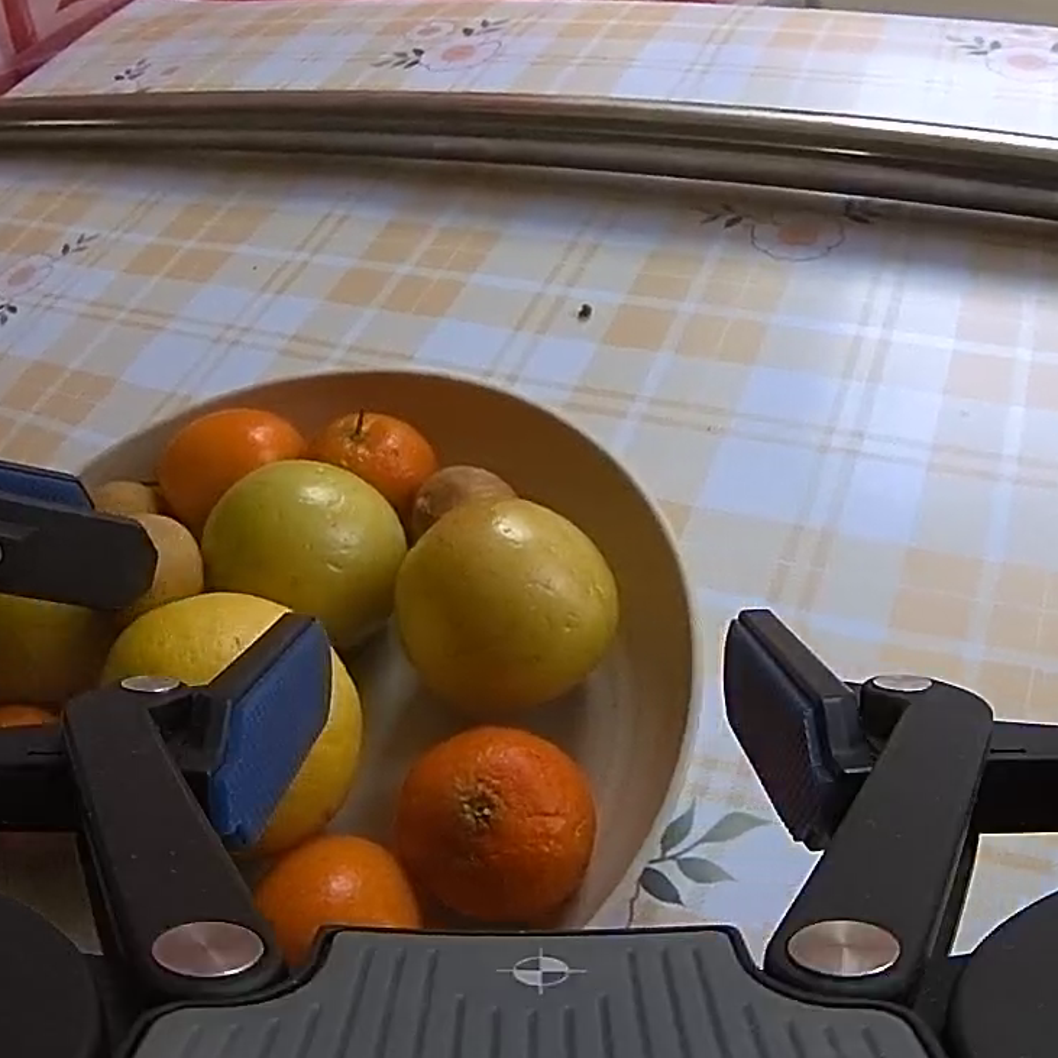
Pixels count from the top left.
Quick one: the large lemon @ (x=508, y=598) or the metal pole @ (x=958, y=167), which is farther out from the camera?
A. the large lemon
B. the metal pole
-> B
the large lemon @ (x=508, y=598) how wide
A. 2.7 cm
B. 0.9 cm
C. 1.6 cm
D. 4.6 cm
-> D
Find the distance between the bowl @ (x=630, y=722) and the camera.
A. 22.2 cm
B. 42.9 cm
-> A
